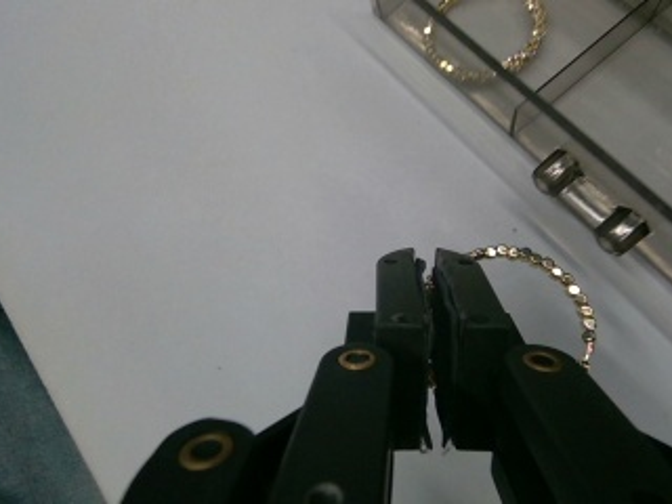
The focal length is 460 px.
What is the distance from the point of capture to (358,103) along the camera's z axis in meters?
0.171

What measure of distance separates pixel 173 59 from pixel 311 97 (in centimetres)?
6.7

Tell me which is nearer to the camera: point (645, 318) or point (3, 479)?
point (645, 318)

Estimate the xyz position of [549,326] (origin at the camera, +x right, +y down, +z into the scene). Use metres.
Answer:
(0.062, 0.022, 0.128)

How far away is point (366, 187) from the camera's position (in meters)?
0.160

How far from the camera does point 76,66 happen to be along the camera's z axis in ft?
0.691

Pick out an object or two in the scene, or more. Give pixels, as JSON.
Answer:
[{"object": "thin gold beaded bracelet", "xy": [565, 286]}]

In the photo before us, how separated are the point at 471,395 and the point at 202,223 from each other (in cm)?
12.7

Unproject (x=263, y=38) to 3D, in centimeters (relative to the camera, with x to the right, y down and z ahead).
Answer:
(-2.9, -8.8, 19.1)

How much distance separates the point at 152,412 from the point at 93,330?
38mm

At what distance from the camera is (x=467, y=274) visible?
8.7 centimetres

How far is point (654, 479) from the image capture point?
0.043m

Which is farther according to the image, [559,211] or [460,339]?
[559,211]

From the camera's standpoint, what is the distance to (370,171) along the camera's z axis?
0.162m

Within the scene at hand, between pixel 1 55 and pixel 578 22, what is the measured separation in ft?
0.820

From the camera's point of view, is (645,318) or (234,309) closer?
(645,318)

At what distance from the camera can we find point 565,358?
0.215 ft

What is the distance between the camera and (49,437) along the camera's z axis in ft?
0.860
